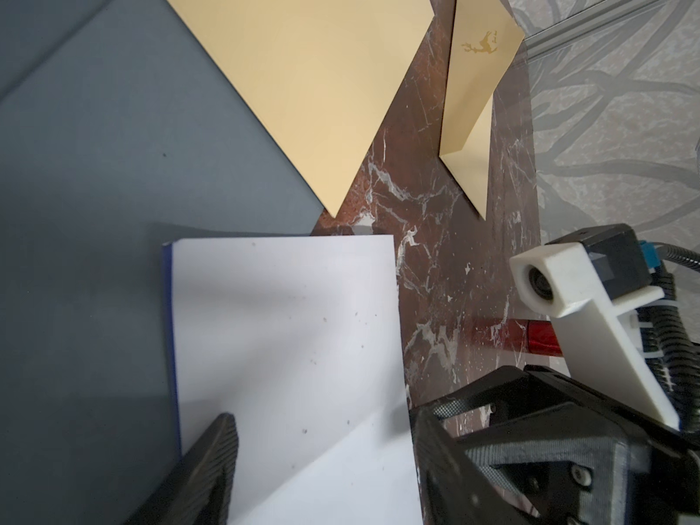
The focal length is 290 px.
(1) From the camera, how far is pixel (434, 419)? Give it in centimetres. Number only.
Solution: 9.0
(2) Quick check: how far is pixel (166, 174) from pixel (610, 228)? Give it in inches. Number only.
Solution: 7.5
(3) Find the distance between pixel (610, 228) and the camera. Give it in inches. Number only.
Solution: 6.0
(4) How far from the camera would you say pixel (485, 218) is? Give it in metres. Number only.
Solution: 0.320
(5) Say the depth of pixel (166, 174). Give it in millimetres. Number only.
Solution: 83
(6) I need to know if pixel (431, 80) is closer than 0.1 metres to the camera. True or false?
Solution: False.
